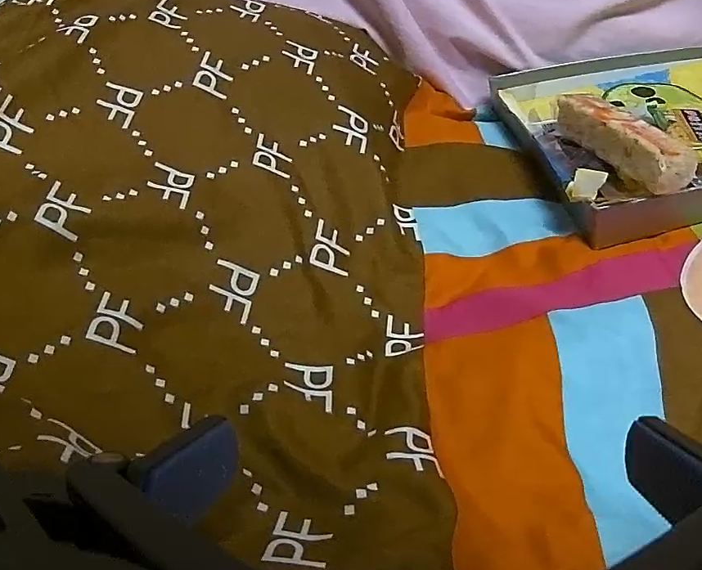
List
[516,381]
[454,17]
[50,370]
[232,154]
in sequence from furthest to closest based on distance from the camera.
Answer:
[454,17] → [232,154] → [516,381] → [50,370]

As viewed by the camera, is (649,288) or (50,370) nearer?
(50,370)

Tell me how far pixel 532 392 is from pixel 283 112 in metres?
0.247

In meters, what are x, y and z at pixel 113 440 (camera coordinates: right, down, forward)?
(-0.103, 0.066, 0.241)

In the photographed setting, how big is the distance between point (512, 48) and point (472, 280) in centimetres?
28.5

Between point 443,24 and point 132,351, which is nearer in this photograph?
point 132,351

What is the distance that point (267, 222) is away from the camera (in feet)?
1.179

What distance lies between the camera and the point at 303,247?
1.196 ft

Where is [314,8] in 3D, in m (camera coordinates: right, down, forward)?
(-0.039, -0.255, 0.523)

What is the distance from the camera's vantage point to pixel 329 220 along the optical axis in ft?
1.257

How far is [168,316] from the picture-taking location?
0.300 metres

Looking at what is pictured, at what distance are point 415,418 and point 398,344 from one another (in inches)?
2.67

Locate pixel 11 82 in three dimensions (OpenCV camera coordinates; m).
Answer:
(-0.207, -0.118, 0.307)

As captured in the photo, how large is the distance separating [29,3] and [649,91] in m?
0.576

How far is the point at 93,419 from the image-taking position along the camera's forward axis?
24.4 cm

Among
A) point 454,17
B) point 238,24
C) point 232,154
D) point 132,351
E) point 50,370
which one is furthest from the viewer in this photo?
point 454,17

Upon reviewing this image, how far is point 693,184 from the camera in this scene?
1.161 feet

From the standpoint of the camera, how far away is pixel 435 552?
226mm

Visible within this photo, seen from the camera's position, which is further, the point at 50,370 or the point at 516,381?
the point at 516,381

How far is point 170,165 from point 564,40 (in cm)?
41.4

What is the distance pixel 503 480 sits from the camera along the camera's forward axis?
0.875ft

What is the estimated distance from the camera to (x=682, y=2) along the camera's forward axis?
0.535 m

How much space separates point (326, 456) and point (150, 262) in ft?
0.447
